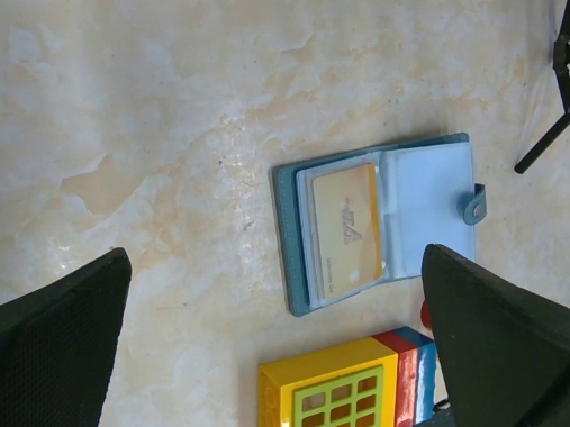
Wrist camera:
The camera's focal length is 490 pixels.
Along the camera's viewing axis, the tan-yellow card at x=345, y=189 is 0.328 metres out.
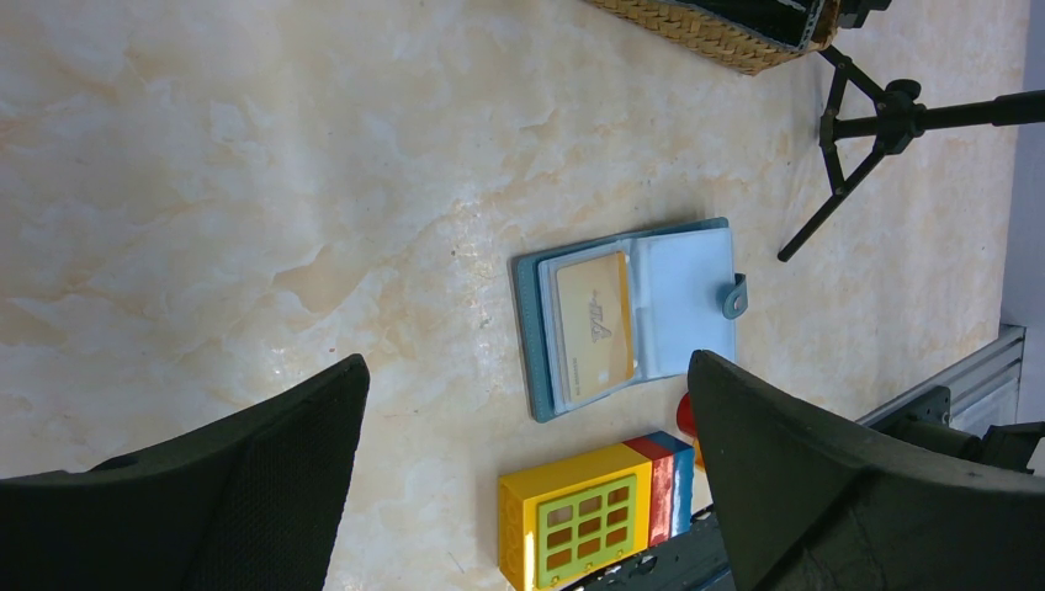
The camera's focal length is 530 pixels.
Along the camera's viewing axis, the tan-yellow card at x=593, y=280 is 0.324 metres out.
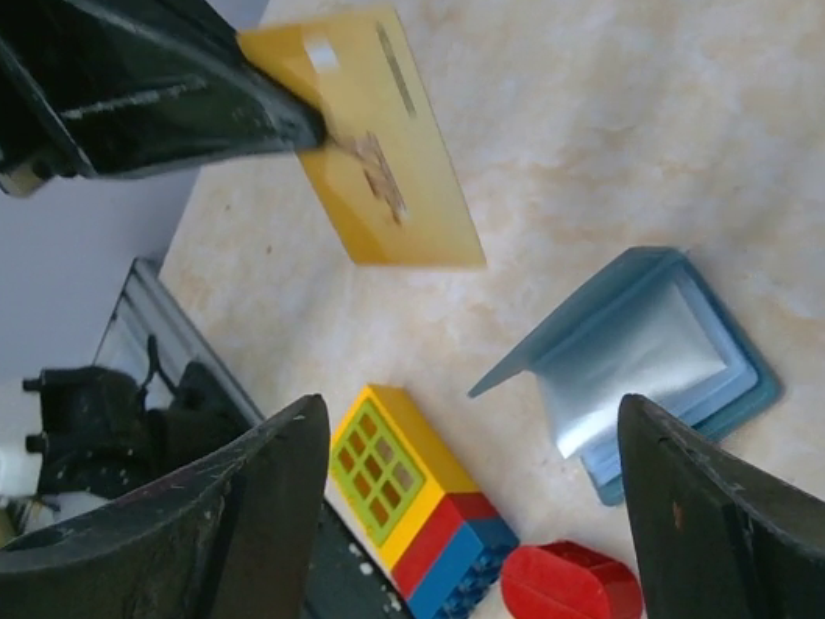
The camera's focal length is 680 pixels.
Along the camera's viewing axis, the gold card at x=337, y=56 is 0.180 metres out.
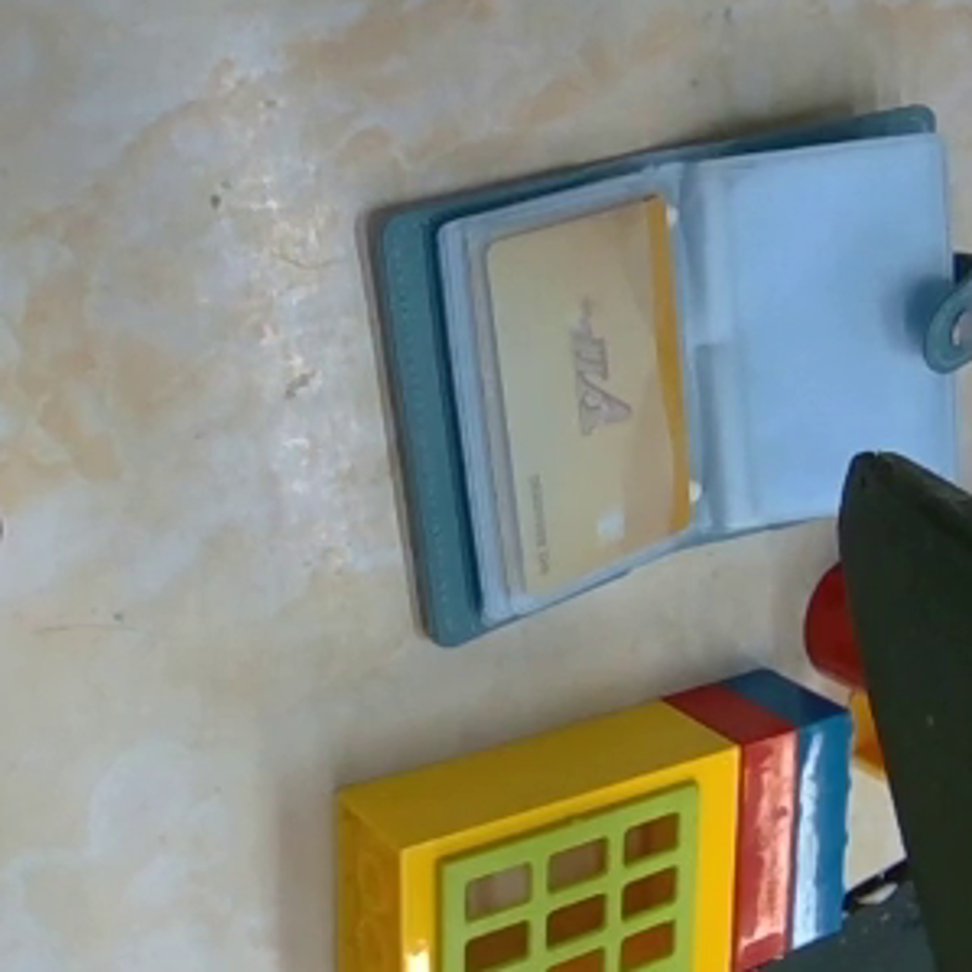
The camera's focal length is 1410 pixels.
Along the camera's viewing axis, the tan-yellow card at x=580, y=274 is 0.325 metres out.
